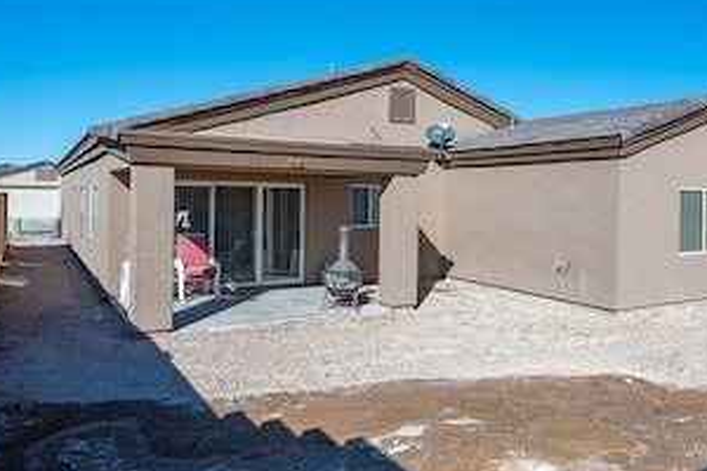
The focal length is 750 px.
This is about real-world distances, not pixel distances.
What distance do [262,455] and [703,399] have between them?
4867 millimetres

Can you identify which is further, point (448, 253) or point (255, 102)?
point (448, 253)

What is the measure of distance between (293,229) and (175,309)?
3546 mm

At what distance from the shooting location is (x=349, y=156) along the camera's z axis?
12.8 meters

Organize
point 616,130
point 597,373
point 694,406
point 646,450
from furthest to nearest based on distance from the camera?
point 616,130
point 597,373
point 694,406
point 646,450

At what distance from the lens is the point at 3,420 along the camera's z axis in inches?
294

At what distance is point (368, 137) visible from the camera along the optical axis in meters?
15.5

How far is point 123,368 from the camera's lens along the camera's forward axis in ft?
31.6

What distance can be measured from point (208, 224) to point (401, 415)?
28.8ft

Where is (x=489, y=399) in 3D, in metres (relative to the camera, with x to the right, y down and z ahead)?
(1.48, 1.76, 8.03)

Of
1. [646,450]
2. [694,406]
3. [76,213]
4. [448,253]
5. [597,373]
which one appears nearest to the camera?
[646,450]

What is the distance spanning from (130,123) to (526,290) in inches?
314

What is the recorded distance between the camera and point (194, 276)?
13.8 metres

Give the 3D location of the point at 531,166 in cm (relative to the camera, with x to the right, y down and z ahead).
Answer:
(356, -139, 1451)

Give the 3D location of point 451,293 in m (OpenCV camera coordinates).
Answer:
(2.05, 1.18, 15.29)

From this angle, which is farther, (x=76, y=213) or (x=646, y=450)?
(x=76, y=213)

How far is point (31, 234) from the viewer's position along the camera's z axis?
128ft

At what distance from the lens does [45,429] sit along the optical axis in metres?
7.22

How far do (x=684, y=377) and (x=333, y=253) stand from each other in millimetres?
8490

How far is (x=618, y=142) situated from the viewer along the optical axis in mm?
12249

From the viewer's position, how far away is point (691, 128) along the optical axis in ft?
44.3

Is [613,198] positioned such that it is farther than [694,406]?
Yes

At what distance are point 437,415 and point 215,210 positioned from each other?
8.95 meters
